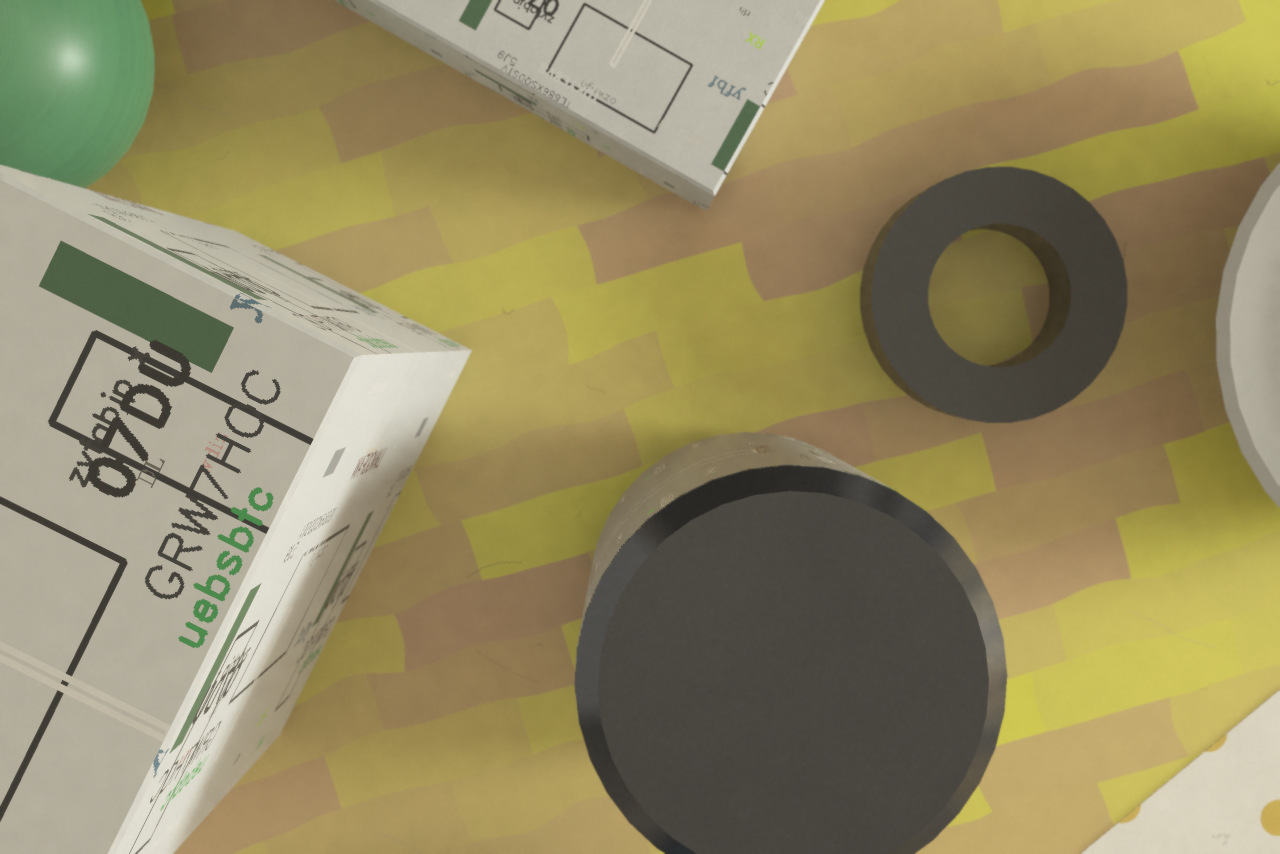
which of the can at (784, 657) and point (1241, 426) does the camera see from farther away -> Point (1241, 426), it's more distant.
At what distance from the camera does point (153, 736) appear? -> About 226 millimetres.
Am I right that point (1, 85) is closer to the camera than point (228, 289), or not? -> no
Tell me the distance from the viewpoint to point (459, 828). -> Close to 384 millimetres.
